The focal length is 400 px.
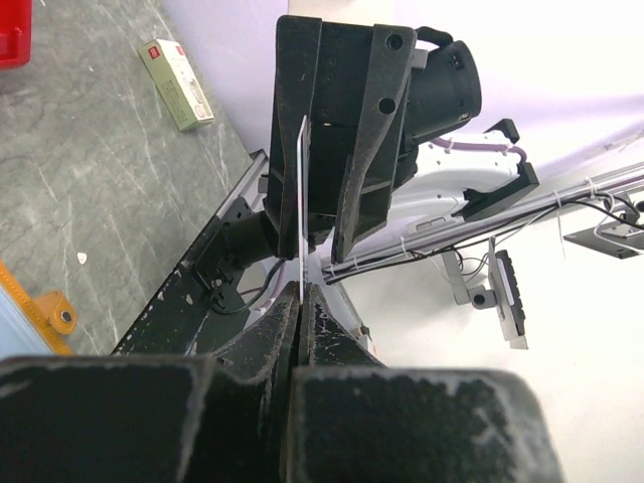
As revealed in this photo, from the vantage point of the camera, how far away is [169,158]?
48.8 cm

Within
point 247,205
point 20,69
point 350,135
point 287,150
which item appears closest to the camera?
point 287,150

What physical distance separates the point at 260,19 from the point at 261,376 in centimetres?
71.5

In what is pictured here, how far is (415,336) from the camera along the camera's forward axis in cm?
113.4

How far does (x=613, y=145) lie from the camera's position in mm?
692

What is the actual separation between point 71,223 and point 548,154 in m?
0.745

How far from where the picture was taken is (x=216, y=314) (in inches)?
18.33

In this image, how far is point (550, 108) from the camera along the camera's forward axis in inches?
26.35

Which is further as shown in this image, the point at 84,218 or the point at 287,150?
the point at 84,218

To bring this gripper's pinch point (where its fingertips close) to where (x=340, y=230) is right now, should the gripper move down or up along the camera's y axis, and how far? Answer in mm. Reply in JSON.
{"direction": "up", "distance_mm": 24}

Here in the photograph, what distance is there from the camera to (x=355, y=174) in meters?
0.165

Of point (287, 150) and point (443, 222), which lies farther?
point (443, 222)

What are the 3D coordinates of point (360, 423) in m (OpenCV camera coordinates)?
(0.003, 0.014, 0.031)

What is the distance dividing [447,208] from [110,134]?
0.404 m

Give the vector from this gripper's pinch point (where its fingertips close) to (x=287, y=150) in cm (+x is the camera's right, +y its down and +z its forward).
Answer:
(-1.6, -6.1, 2.7)

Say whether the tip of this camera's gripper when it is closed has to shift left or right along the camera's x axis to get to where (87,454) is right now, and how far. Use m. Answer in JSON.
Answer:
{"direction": "left", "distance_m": 0.019}

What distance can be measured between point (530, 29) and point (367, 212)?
0.592 metres

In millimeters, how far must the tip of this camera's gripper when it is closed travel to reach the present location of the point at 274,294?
476

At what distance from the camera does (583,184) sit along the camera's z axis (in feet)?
2.274

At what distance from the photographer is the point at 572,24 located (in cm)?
60.2

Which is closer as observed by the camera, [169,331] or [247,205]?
[169,331]

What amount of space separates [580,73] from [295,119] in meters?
0.669

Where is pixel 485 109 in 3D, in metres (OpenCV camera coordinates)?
(0.285, -0.234, 0.680)

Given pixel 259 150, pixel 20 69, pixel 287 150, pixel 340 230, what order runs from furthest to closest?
1. pixel 259 150
2. pixel 20 69
3. pixel 287 150
4. pixel 340 230

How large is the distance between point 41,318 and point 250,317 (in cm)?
28.5

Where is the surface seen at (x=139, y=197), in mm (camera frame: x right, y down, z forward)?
(-193, -49, 416)

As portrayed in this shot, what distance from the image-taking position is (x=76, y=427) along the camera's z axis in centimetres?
3.1
